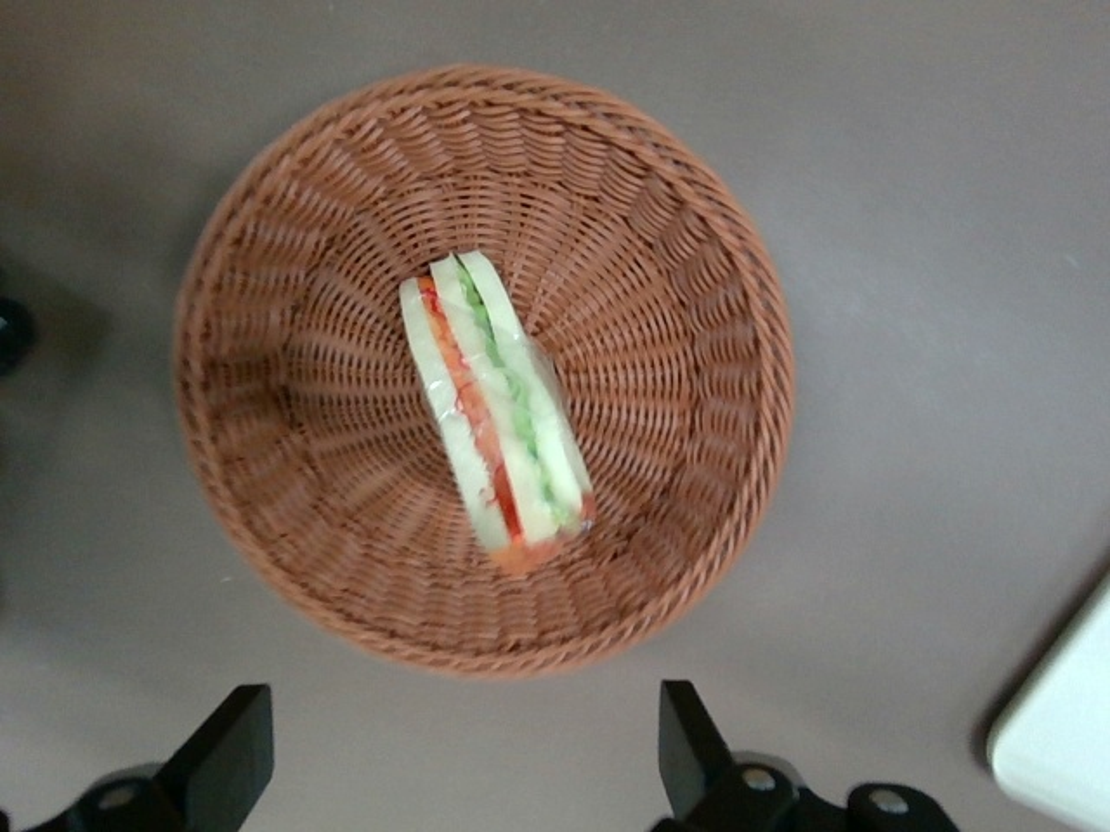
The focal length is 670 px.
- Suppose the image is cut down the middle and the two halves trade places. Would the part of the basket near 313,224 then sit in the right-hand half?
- Yes
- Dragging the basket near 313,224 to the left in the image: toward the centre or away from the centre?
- Away from the centre
